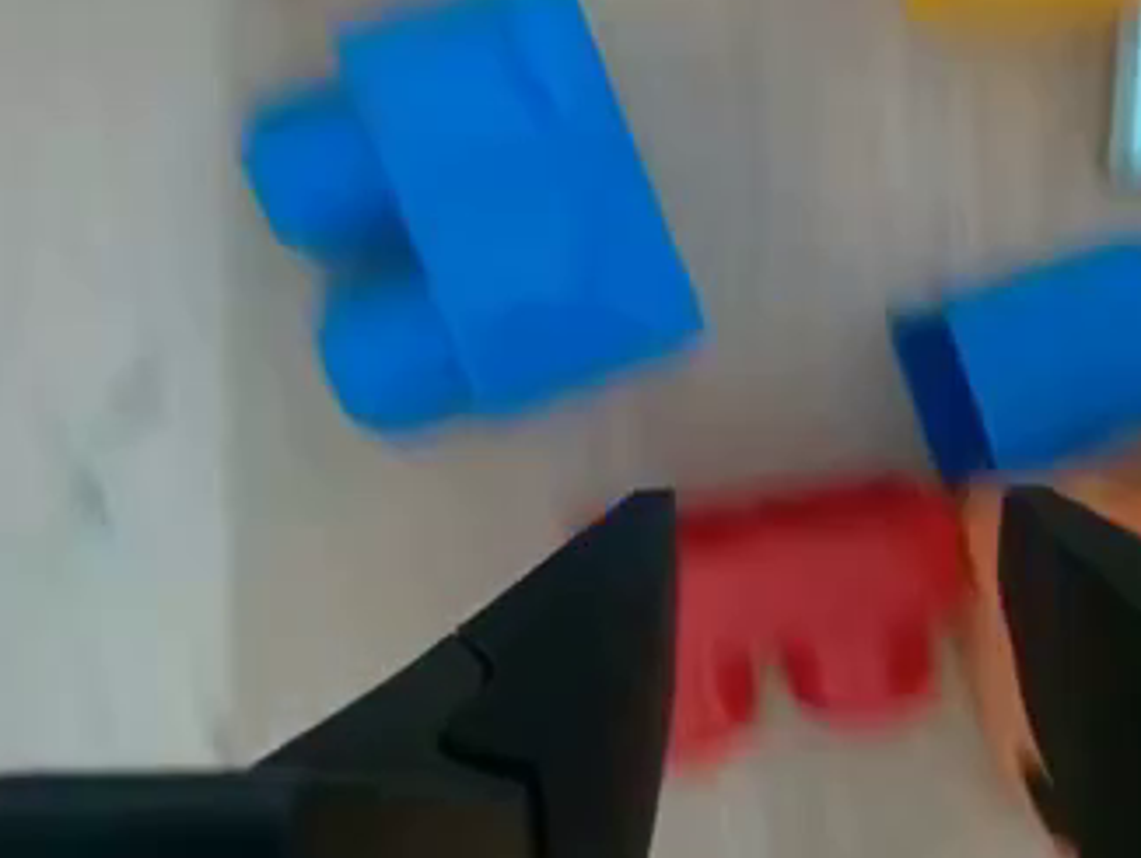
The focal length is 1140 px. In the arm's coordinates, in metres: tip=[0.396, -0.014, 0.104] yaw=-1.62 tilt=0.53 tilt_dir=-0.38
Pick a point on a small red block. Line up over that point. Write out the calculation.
Small red block: at (806, 604)
Going straight down, the gripper lands at: (677, 511)
Error right in the image: about 0.017 m
Error up in the image: about -0.014 m
Image right, in the arm's axes = (cos(yaw), sin(yaw)) = (cos(-1.62), sin(-1.62)) = (-0.049, -0.999)
Image up, in the arm's axes = (-sin(yaw), cos(yaw)) = (0.999, -0.049)
Move = error right * image right + error up * image up = 0.017 * (-0.049, -0.999) + (-0.014) * (0.999, -0.049) = (-0.015, -0.016) m
Goal = tip + move = (0.396, -0.014) + (-0.015, -0.016) = (0.381, -0.030) m
Length of the move = sqrt((-0.015)^2 + (-0.016)^2) = 0.022 m
Lined up already (within 0.02 m)? 0.022 >= 0.02, so no
